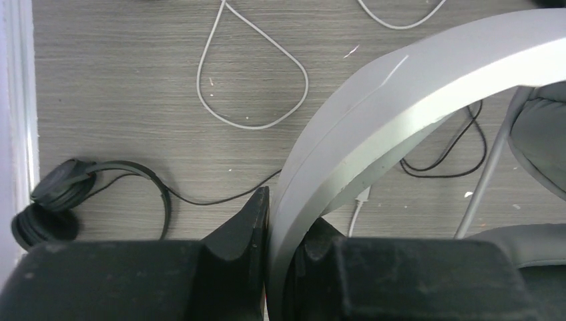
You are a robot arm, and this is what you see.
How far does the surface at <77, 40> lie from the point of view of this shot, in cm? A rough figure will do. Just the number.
38
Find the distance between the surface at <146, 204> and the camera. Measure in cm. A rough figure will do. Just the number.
39
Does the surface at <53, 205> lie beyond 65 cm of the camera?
No.
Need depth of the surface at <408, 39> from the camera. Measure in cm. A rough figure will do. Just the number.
37
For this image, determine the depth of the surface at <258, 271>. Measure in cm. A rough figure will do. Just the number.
9
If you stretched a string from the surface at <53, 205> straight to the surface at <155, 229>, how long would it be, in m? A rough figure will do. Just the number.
0.12
